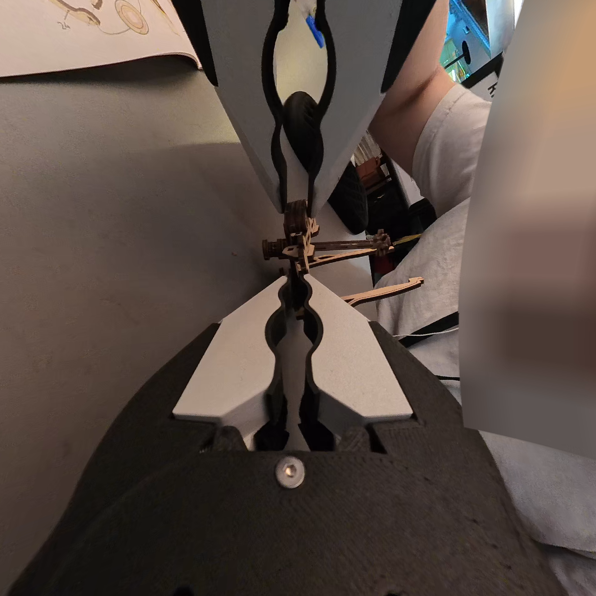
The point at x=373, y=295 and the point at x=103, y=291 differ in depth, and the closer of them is the point at x=103, y=291.
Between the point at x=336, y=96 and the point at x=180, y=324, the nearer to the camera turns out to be the point at x=336, y=96.
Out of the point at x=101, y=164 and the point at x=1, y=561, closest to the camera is the point at x=1, y=561.
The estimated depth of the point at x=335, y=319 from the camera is 10 cm.
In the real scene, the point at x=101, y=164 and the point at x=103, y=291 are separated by 6 cm, point to point.
